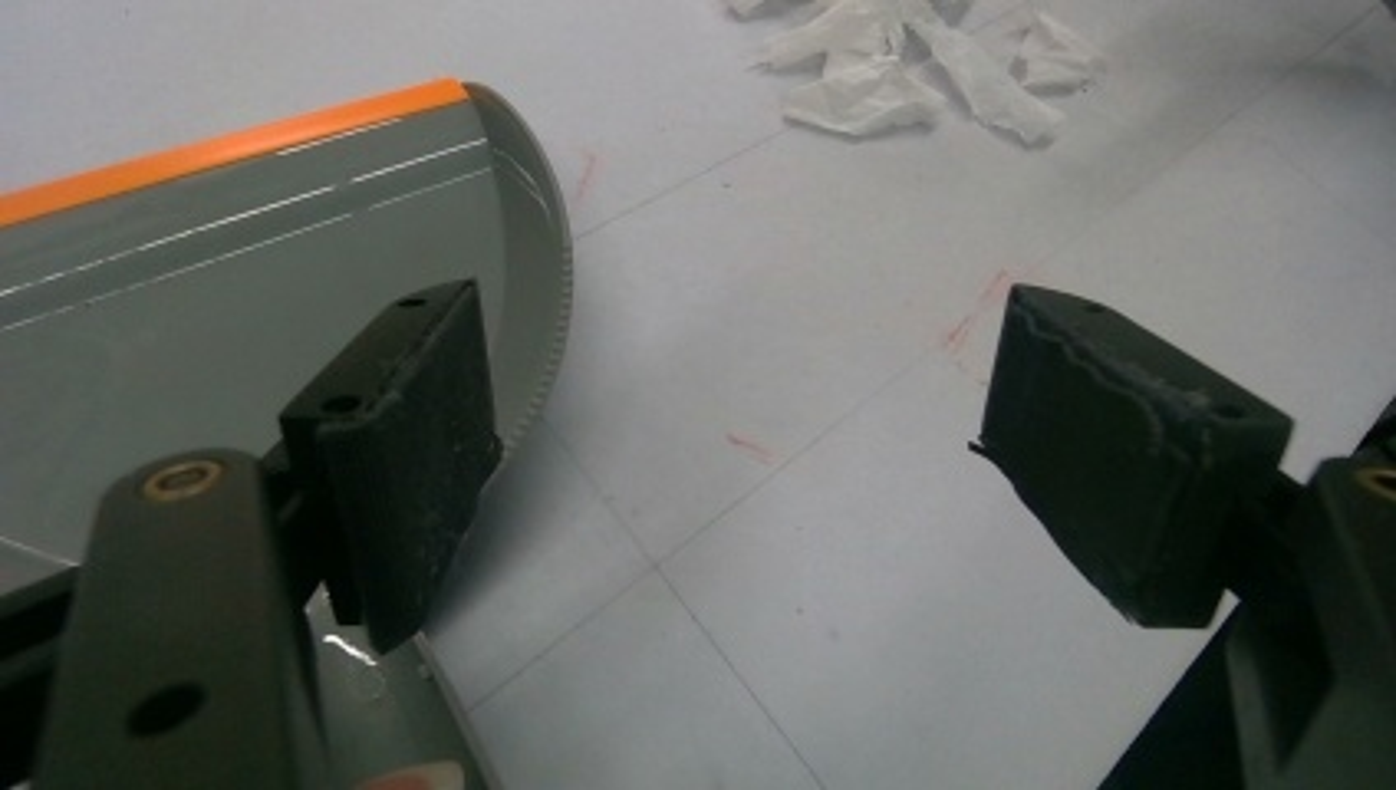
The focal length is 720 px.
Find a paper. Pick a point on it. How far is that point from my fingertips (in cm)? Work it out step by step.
Where the fingertips would meet: pixel (729, 364), depth ≈ 10.8 cm
Paper: pixel (1058, 64), depth ≈ 28.3 cm
Forward = object depth − fingertip depth = 28.3 − 10.8 = 17.5 cm
Right of the fingertips ≈ 13.9 cm
Down from the fingertips ≈ -12.8 cm
Distance = √(forward² + right² + down²) = √(17.5² + 13.9² + (-12.8)²) = 25.8 cm
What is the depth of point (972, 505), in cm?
19.7
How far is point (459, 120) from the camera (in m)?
0.226
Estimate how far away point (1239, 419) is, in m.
0.073
